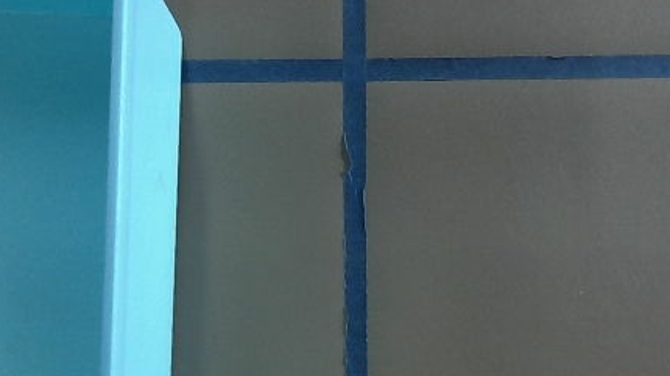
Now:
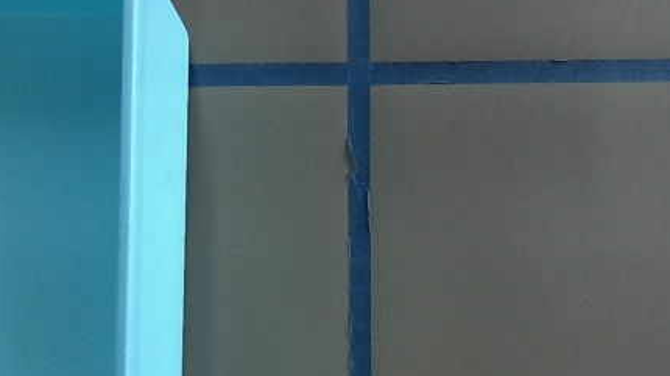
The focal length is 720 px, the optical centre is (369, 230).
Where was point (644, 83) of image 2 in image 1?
[641, 80]
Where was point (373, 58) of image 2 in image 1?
[368, 54]
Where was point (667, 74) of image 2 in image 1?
[664, 70]
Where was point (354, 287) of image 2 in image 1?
[349, 285]
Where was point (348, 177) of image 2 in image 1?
[343, 174]
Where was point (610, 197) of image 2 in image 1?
[606, 194]
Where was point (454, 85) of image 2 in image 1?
[450, 81]
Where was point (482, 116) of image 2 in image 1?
[478, 112]
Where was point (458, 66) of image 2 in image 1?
[454, 62]
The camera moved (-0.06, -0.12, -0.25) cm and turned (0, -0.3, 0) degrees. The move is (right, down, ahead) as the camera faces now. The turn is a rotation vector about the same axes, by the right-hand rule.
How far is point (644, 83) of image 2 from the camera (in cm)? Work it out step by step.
In image 1: (641, 80)
Lens distortion: small
Corrected for the turn = (641, 80) rotated by (0, 0.3, 0) degrees = (645, 80)
Disparity in y = 80 - 83 = -3 px, too small to triangulate
Depth ~ 32.7 cm
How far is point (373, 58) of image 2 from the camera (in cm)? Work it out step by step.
In image 1: (368, 54)
Lens distortion: small
Corrected for the turn = (368, 54) rotated by (0, 0.3, 0) degrees = (372, 54)
Disparity in y = 54 - 58 = -4 px, too small to triangulate
Depth ~ 32.7 cm
